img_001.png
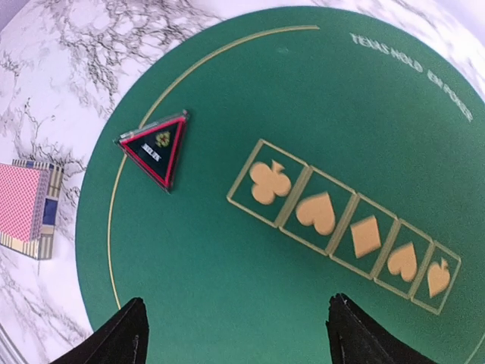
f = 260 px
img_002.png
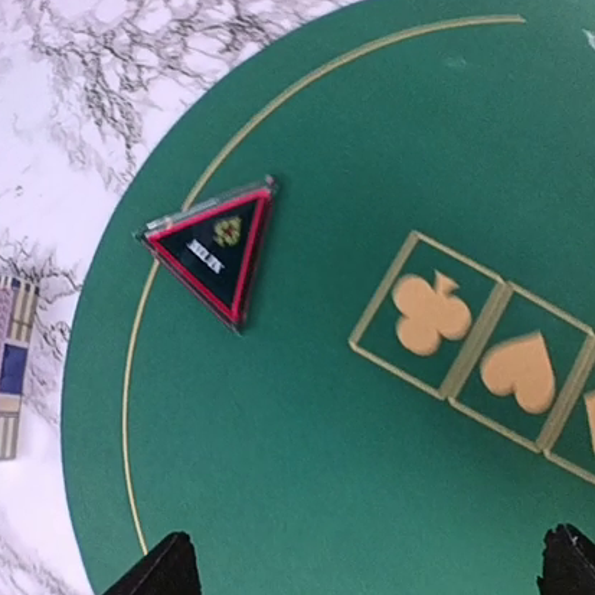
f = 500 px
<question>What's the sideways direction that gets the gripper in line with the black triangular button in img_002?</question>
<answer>left</answer>
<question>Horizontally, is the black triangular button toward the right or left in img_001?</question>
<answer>left</answer>
